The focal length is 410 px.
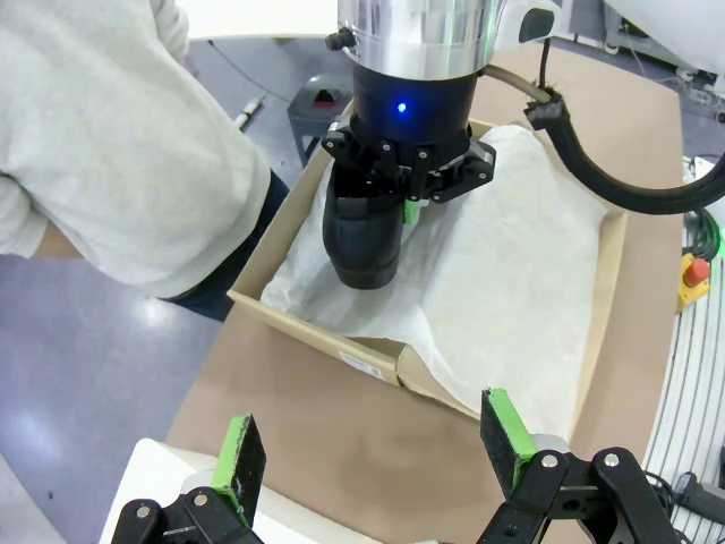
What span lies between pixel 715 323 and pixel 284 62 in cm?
238.6

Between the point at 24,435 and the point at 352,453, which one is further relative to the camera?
the point at 24,435

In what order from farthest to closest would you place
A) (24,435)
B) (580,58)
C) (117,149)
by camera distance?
(24,435), (580,58), (117,149)

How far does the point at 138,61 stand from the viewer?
433 millimetres

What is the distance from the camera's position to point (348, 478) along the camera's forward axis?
1.510ft

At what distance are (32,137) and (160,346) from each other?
1.52 m

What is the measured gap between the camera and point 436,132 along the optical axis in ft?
0.77

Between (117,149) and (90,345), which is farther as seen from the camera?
(90,345)

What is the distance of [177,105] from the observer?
0.52 meters

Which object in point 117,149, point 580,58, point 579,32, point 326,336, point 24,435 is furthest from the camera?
point 579,32

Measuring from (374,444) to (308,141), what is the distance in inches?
54.30

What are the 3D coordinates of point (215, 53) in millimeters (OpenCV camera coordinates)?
(-993, -1514, 2369)

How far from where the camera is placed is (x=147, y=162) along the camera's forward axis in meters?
0.49

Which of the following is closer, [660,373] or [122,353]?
[660,373]

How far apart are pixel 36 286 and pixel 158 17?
238.0 cm

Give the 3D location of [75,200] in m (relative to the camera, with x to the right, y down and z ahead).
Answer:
(-0.365, -0.100, 0.427)

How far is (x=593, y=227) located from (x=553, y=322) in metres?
0.16

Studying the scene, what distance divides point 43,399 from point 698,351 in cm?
263.6

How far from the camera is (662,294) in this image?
475mm

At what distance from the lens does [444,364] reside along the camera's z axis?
39.3 cm

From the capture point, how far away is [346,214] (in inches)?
12.44

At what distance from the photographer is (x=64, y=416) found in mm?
1627

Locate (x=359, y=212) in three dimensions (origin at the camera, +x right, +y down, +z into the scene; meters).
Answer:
(-0.003, -0.051, 0.314)
